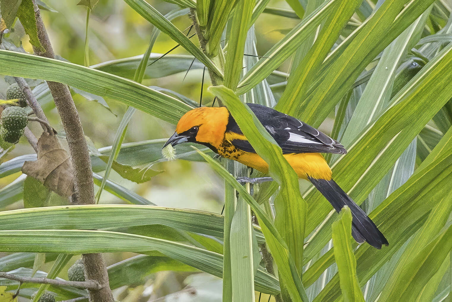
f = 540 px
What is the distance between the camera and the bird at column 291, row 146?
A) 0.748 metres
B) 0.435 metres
B
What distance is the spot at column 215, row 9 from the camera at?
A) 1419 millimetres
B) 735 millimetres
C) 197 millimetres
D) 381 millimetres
D
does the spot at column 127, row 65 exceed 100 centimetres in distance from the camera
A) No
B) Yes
A
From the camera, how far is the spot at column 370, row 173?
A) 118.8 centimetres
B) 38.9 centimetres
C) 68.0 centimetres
B
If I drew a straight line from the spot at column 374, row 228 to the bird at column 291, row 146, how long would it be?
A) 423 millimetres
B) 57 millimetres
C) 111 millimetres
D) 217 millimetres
C
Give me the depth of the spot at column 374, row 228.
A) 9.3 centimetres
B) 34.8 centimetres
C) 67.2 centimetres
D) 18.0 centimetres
B
